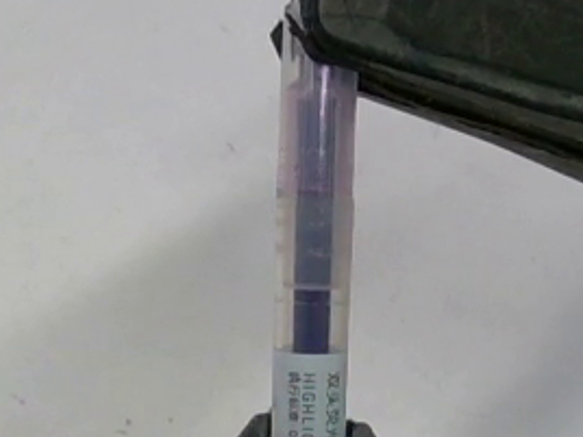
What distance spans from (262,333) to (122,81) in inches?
8.22

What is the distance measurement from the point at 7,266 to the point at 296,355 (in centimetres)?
41.0

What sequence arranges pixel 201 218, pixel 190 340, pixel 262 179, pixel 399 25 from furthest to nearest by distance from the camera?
pixel 262 179, pixel 201 218, pixel 190 340, pixel 399 25

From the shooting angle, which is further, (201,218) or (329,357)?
(201,218)

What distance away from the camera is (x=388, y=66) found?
105 millimetres

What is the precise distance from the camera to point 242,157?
600 mm

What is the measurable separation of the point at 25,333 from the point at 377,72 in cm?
39.9

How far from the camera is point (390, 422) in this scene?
50.7 centimetres

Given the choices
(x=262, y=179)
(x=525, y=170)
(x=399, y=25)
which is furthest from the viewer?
(x=525, y=170)

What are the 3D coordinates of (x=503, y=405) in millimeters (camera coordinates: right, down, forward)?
(140, 123, 544)

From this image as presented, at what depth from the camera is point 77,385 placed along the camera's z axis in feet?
1.502

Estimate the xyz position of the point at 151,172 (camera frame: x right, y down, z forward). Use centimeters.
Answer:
(-8.9, -2.8, 56.5)

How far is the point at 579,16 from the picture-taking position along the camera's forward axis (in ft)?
0.348

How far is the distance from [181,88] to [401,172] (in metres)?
0.170

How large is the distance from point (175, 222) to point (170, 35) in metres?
0.171

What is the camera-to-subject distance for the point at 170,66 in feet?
2.074

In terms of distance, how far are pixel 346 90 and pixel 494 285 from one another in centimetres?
51.8

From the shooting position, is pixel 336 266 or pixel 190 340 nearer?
pixel 336 266

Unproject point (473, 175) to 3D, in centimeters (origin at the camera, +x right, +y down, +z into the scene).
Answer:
(14.3, -3.3, 67.1)

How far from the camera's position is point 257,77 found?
65.5cm

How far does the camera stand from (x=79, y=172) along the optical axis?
0.546 m

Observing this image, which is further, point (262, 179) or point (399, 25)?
point (262, 179)

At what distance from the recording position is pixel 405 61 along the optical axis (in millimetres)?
105
